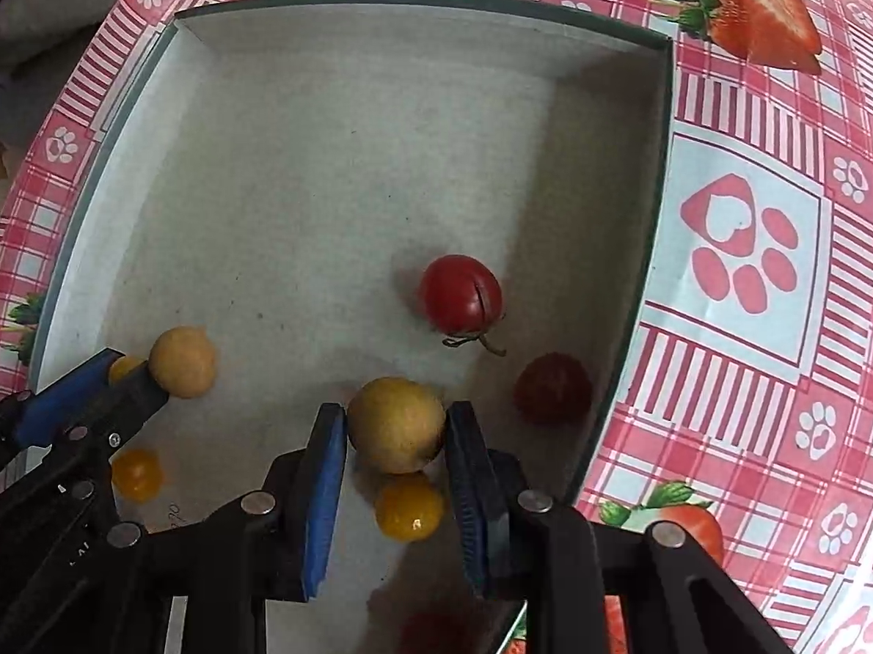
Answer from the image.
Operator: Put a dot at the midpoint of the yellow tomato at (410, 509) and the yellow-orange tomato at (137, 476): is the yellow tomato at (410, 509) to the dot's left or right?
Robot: right
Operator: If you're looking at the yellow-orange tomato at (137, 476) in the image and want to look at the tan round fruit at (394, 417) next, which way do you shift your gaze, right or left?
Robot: right
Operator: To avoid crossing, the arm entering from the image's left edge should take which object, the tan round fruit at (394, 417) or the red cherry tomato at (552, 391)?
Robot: the tan round fruit
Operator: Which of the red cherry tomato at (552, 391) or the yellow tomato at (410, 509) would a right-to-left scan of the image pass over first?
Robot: the red cherry tomato
